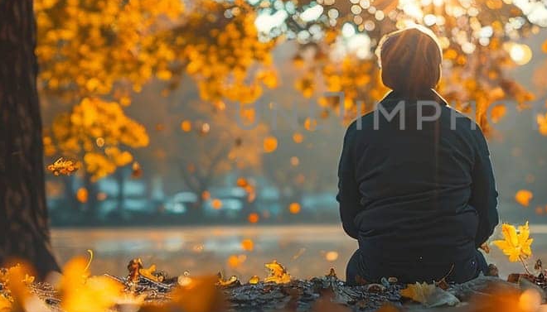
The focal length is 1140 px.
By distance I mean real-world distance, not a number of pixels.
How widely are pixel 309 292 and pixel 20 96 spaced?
5.73 m

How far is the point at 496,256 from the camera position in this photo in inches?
1138

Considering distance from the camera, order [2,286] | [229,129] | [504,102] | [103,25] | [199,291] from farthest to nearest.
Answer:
[229,129] > [103,25] > [504,102] > [2,286] > [199,291]

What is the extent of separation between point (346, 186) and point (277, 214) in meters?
64.4

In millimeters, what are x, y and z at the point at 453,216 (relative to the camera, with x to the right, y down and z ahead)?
(892, 302, 5608)

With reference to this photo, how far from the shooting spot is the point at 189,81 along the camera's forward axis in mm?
57394

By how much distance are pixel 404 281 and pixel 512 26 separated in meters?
8.41

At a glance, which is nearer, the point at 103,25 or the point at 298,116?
the point at 103,25

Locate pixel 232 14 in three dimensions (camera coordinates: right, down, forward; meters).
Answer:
(-0.55, -1.91, 15.48)

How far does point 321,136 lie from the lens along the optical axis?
6777cm

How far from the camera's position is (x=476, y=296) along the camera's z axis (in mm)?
2497

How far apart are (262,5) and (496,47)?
3.24 metres

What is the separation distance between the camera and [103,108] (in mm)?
17879

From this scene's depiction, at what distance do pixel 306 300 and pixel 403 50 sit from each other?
90.3 inches

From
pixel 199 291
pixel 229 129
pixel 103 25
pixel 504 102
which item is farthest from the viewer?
pixel 229 129

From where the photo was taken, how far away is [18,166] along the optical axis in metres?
9.15

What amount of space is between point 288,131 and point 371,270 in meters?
59.2

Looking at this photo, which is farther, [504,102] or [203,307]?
[504,102]

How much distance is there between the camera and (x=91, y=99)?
17673mm

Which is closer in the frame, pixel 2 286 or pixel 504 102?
pixel 2 286

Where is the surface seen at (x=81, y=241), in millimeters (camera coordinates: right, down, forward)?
(-5963, 2665, 37040)

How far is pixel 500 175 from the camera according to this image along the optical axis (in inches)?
3063

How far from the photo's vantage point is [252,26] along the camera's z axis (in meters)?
15.2
